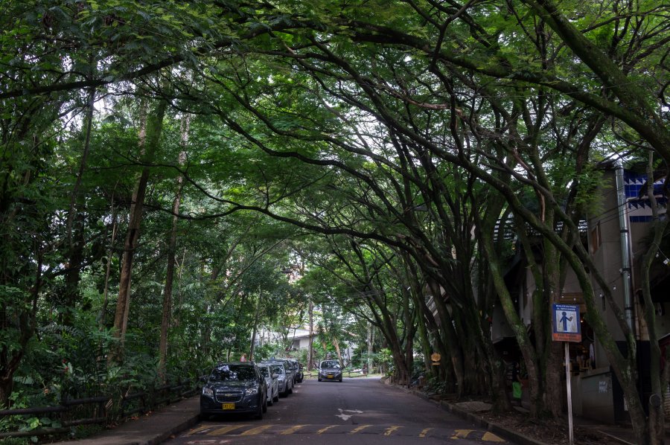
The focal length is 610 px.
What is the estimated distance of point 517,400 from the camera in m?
23.0

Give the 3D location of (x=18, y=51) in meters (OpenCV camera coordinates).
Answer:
(-4.82, -2.60, 9.27)

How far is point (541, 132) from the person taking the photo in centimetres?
1298

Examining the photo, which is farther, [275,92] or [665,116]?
[275,92]

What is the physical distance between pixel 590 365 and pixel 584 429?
759 centimetres

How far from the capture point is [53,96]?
29.9 feet

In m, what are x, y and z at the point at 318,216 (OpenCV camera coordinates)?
(-0.60, -0.20, 21.80)

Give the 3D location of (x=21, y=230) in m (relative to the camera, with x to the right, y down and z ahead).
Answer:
(-5.28, 0.13, 10.26)

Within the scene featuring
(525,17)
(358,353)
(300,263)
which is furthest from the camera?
(358,353)

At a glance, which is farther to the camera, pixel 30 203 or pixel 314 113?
pixel 314 113

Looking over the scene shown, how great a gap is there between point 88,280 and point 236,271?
33.1 feet

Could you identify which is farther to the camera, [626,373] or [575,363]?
[575,363]

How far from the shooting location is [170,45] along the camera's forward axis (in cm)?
830

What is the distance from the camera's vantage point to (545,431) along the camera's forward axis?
12578mm

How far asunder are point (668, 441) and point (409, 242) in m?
7.89

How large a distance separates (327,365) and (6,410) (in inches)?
1576

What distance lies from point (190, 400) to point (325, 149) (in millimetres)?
10511

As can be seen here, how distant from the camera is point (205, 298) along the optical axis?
24062mm

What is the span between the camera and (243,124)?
15.1 m

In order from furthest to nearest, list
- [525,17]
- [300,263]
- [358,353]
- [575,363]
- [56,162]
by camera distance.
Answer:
1. [358,353]
2. [300,263]
3. [575,363]
4. [56,162]
5. [525,17]

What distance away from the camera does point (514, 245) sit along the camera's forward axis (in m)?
24.0

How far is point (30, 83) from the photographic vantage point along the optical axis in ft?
31.5

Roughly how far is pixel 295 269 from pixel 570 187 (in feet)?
84.1
